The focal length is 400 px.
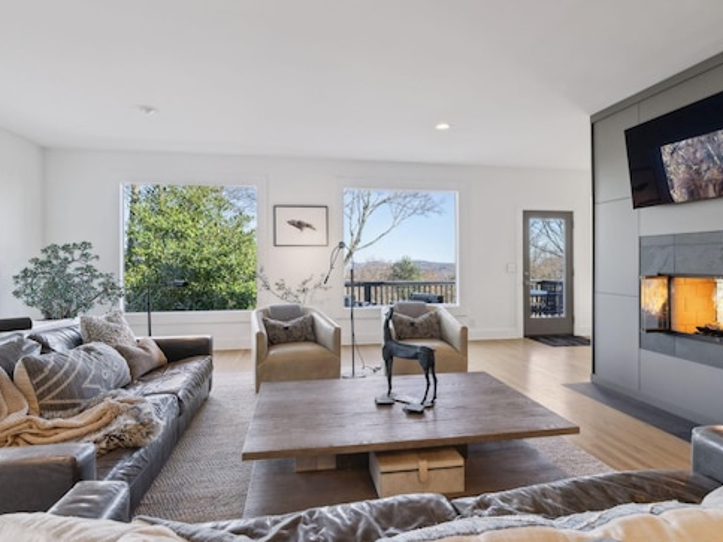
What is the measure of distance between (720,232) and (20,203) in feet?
21.6

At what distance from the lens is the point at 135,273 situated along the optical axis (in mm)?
5278

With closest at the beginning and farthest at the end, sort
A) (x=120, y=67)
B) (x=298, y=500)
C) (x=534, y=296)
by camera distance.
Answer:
(x=298, y=500), (x=120, y=67), (x=534, y=296)

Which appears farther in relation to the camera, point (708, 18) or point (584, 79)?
point (584, 79)

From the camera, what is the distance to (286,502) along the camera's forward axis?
1.62 m

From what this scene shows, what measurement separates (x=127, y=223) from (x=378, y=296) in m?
3.62

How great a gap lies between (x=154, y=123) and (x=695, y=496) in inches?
186

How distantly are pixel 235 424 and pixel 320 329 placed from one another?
1149 millimetres

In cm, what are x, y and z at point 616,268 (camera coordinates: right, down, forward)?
(236, -3, 372)

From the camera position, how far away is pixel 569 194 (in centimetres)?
618

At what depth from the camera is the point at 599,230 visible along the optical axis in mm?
3892

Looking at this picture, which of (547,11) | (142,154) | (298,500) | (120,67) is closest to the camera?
(298,500)

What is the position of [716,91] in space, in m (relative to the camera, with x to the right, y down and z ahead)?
(2.47, -1.25, 2.76)

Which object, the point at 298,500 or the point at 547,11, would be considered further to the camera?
the point at 547,11

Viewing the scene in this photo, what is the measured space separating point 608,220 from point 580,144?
1.53 meters

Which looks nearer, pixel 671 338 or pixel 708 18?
pixel 708 18

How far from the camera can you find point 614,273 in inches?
147

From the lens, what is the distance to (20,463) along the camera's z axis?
1315 mm

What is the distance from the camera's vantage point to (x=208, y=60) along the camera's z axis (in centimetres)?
275

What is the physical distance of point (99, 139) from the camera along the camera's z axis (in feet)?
15.0

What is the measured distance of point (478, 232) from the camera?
5.98 metres

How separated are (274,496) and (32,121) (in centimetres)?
447

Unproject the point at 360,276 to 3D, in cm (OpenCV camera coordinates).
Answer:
(-1, 8, 616)
